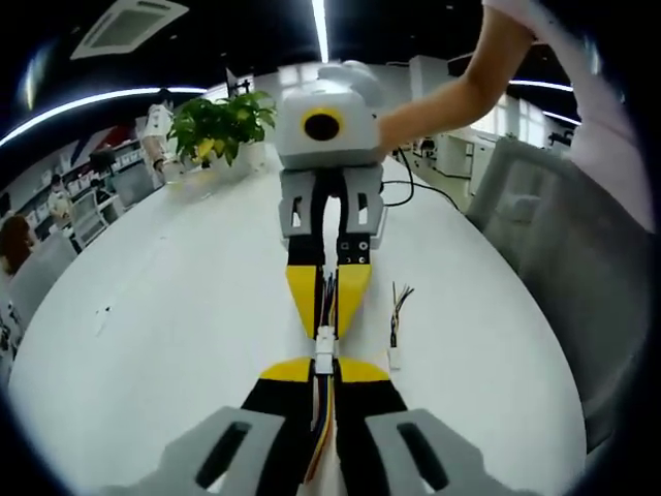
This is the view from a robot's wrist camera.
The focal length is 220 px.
The vector from the spot at pixel (459,177) to the bare forearm at (454,93) has a length of 402.5 centimetres.
In the comparison between the bare forearm at (454,93) and the spot at pixel (286,198), the closer to the camera is the spot at pixel (286,198).
The z-distance from the camera to the spot at pixel (281,420) is 5.2 centimetres.
Relative to the camera, the spot at pixel (459,177) sits at a depth of 332.2 centimetres.
How much farther the spot at pixel (283,75) is than the spot at pixel (452,313) from the camera: 379.6 centimetres.
The distance from the camera to the spot at pixel (439,284) is 20.8 centimetres.
